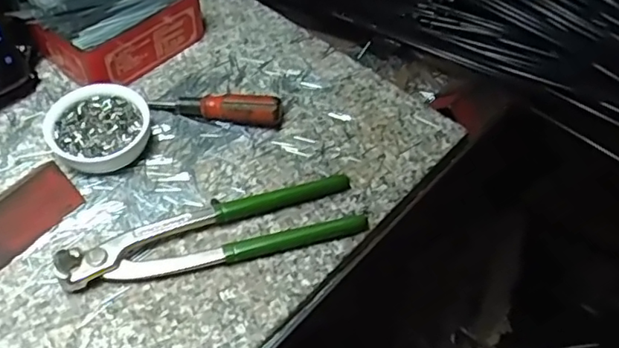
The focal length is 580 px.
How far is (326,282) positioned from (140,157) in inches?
6.65

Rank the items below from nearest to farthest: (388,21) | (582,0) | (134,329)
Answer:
(134,329) < (582,0) < (388,21)

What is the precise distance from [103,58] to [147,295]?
0.636 feet

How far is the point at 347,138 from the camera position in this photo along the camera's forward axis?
18.15 inches

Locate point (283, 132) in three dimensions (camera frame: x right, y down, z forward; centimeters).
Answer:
(-2.0, -3.3, 46.1)

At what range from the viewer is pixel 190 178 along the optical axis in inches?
16.81

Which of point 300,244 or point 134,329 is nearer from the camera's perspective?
point 134,329

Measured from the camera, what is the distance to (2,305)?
36.1 centimetres

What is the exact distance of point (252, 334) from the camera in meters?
0.36

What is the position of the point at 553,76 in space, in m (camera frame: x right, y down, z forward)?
(0.208, -0.083, 0.498)

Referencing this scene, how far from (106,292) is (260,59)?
0.801ft

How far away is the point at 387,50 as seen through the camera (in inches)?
21.78

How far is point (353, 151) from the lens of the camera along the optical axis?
17.83 inches

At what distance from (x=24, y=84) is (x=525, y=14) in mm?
425

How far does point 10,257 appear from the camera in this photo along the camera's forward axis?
37.8cm

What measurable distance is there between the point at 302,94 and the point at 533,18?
211 mm

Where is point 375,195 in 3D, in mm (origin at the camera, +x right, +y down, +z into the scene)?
(48, 16, 427)

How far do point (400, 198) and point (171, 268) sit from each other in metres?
0.17

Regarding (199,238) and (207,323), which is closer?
(207,323)

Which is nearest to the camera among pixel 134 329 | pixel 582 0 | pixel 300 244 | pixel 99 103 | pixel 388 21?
pixel 134 329

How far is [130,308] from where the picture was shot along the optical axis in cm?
36.3

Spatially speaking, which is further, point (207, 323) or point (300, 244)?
point (300, 244)

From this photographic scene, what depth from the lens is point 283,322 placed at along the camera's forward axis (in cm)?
36.6
